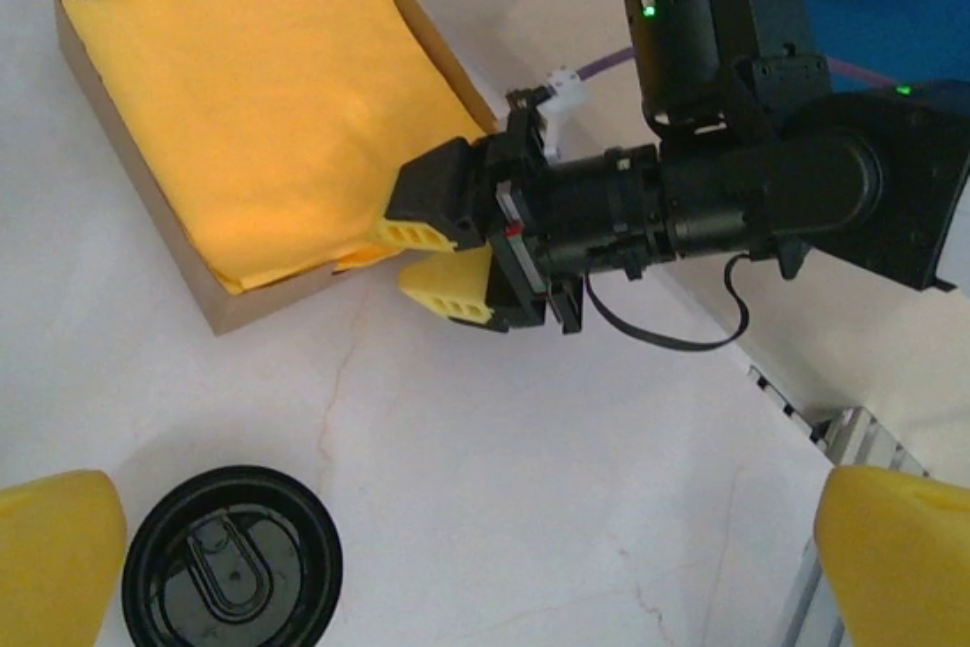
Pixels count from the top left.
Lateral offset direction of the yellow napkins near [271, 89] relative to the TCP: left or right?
left
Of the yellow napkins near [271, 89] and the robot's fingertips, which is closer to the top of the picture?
the yellow napkins near [271, 89]
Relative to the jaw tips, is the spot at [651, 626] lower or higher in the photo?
lower
